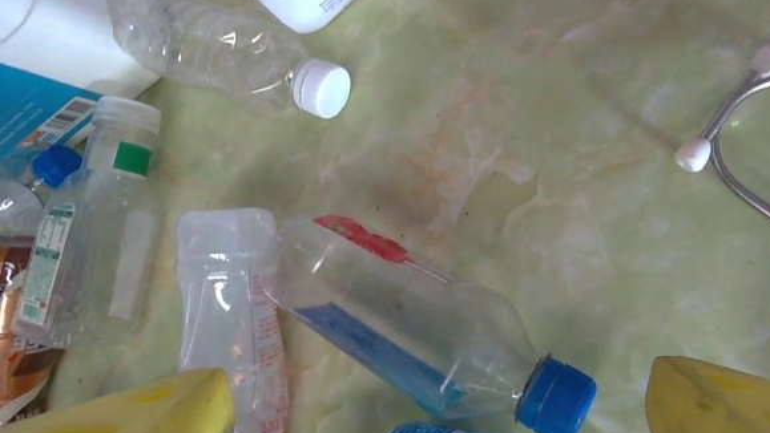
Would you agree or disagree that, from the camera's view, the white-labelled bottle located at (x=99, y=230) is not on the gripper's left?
Disagree.
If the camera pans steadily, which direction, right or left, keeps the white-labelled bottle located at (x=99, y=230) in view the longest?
Left.
